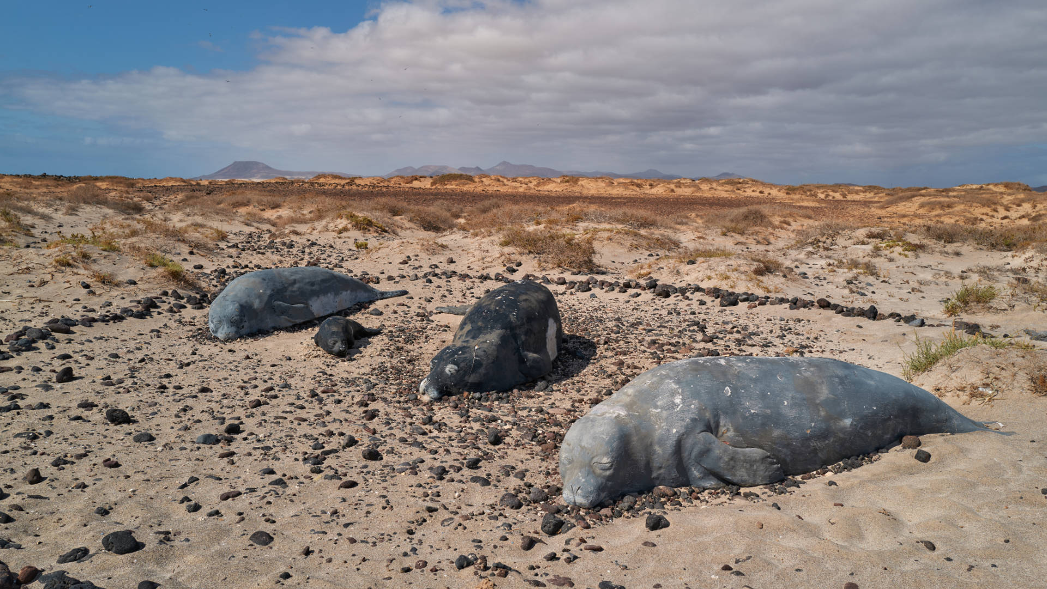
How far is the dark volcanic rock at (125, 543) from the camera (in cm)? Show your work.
Endpoints: (105, 549), (143, 543)
True span ~ 25.1 cm
Span in pixels = sqrt((143 - 105)**2 + (549 - 543)**2) = 38 px
Focal length ~ 530 px
Depth = focal length * true span / span in pixels = 530 * 25.1 / 38 = 350.1 cm
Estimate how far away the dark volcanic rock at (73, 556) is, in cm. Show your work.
Endpoints: (57, 559), (89, 551)
True span ~ 21.2 cm
Span in pixels = sqrt((89 - 57)**2 + (559 - 551)**2) = 33 px
Depth = focal length * true span / span in pixels = 530 * 21.2 / 33 = 340.5 cm
